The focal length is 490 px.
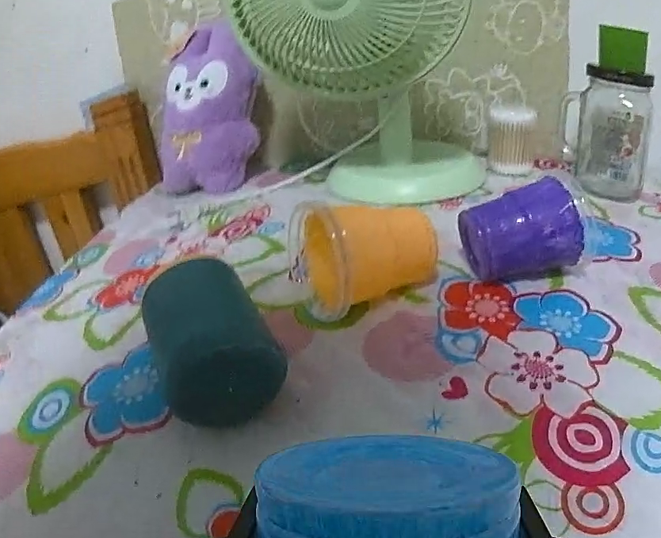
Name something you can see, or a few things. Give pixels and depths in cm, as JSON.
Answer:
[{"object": "orange cup", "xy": [369, 256], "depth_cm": 29.5}, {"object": "dark green cup", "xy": [215, 351], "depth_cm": 22.6}]

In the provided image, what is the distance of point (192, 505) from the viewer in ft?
0.676

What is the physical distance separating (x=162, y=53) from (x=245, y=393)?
1.915 ft

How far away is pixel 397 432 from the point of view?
22.8 centimetres

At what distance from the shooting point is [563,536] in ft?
0.529

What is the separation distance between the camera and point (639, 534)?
15.2 centimetres

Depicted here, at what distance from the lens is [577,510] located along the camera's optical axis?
0.171 metres

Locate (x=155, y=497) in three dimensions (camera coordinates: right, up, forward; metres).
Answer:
(-0.090, -0.108, 0.212)

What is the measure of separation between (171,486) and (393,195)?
1.167ft

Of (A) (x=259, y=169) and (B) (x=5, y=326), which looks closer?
(B) (x=5, y=326)

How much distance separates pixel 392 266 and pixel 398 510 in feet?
0.800

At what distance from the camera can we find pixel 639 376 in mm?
234

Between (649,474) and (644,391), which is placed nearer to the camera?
(649,474)

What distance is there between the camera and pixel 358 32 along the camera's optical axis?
0.379 metres

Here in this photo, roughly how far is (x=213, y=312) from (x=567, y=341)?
207 mm

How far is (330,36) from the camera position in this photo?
15.23 inches

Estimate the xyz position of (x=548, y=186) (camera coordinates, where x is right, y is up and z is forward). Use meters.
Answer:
(0.148, 0.062, 0.313)

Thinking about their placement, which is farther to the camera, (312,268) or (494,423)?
(312,268)
